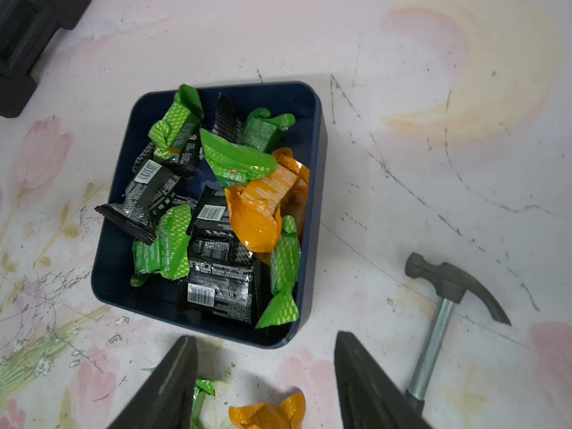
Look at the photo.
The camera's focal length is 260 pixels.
[request] Scanning the photo from top to bottom, do you reach the green packet at [239, 163] after the hammer at [450, 279]?
1: yes 2: no
[reply] 2
[request] To check whether a tray fits between them, you run a ruler from the orange cookie packet at [263, 421] toward the hammer at [450, 279]. Which way in the picture does it point, right or left?
1: right 2: left
[reply] 1
[request] Which object has less sideways clearance from the picture's left border, the orange cookie packet at [263, 421] or the hammer at [450, 279]?
1: the hammer 2: the orange cookie packet
[reply] 2
[request] Suppose the robot wants the navy storage box at [116, 247] to leave its view as fast as possible. Should it rotate the camera right or left?
1: right 2: left
[reply] 1
